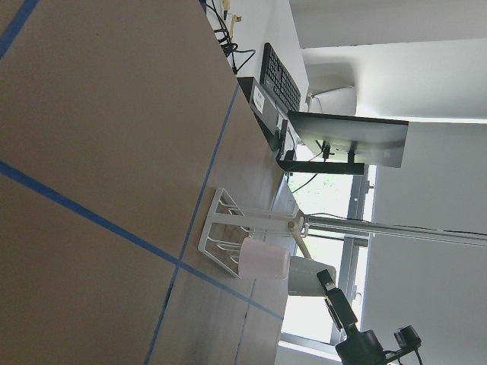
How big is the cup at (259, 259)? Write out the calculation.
Physical size ≈ 9.0 cm
Endpoints: (239, 257), (289, 262)
Size in the image = √((289 − 239)² + (262 − 257)²) = 50 px
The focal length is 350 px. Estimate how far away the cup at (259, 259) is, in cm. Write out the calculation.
Distance = focal length × physical size ÷ size in the image = 350 × 9.0 ÷ 50 = 63.0 cm
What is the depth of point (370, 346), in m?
0.583
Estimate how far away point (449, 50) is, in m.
2.038
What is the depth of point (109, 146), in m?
0.438
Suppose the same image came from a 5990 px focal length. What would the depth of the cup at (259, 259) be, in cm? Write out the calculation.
Distance = focal length × physical size ÷ size in the image = 5990 × 9.0 ÷ 50 = 1078.2 cm
